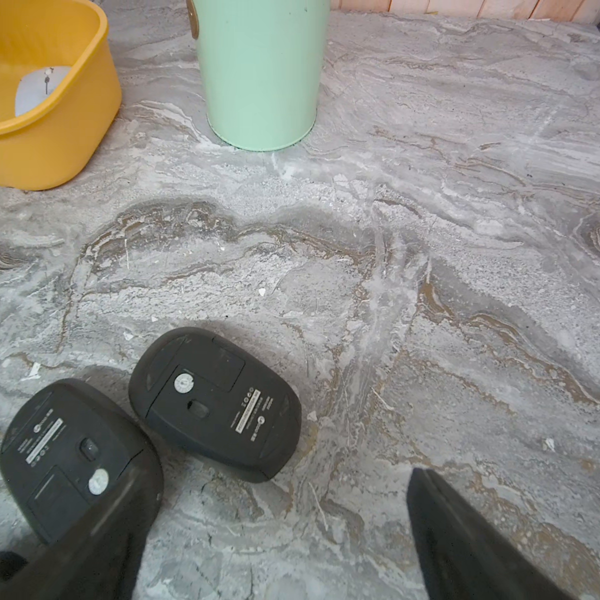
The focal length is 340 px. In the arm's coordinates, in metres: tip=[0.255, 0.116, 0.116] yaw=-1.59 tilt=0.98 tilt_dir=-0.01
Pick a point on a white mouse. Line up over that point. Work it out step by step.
White mouse: pixel (36, 86)
Spot straight below the gripper: (285, 493)
Error right in the picture ≈ -0.226 m
Error up in the picture ≈ 0.297 m
Picture right, in the arm's axes = (cos(yaw), sin(yaw)) = (cos(-1.59), sin(-1.59)) = (-0.019, -1.000)
Picture up, in the arm's axes = (-sin(yaw), cos(yaw)) = (1.000, -0.019)
Move = error right × picture right + error up × picture up = -0.226 × (-0.019, -1.000) + 0.297 × (1.000, -0.019) = (0.301, 0.220) m
New position = tip + move = (0.255, 0.116) + (0.301, 0.220) = (0.556, 0.336) m
Length of the move = √(0.301² + 0.220²) = 0.373 m
Lined up already (within 0.02 m)? 0.373 ≥ 0.02, so no
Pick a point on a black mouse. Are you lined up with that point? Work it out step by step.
Black mouse: pixel (206, 394)
Spot straight below the gripper: (285, 493)
Error right in the picture ≈ -0.044 m
Error up in the picture ≈ 0.044 m
Picture right, in the arm's axes = (cos(yaw), sin(yaw)) = (cos(-1.59), sin(-1.59)) = (-0.019, -1.000)
Picture up, in the arm's axes = (-sin(yaw), cos(yaw)) = (1.000, -0.019)
Move = error right × picture right + error up × picture up = -0.044 × (-0.019, -1.000) + 0.044 × (1.000, -0.019) = (0.045, 0.043) m
New position = tip + move = (0.255, 0.116) + (0.045, 0.043) = (0.300, 0.159) m
Length of the move = √(0.045² + 0.043²) = 0.062 m
Lined up (within 0.02 m)? 0.062 ≥ 0.02, so no
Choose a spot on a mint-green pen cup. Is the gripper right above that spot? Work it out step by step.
Mint-green pen cup: pixel (259, 38)
Spot straight below the gripper: (285, 493)
Error right in the picture ≈ -0.019 m
Error up in the picture ≈ 0.261 m
Picture right, in the arm's axes = (cos(yaw), sin(yaw)) = (cos(-1.59), sin(-1.59)) = (-0.019, -1.000)
Picture up, in the arm's axes = (-sin(yaw), cos(yaw)) = (1.000, -0.019)
Move = error right × picture right + error up × picture up = -0.019 × (-0.019, -1.000) + 0.261 × (1.000, -0.019) = (0.261, 0.014) m
New position = tip + move = (0.255, 0.116) + (0.261, 0.014) = (0.516, 0.130) m
Length of the move = √(0.261² + 0.014²) = 0.261 m
Lined up (within 0.02 m)? 0.261 ≥ 0.02, so no
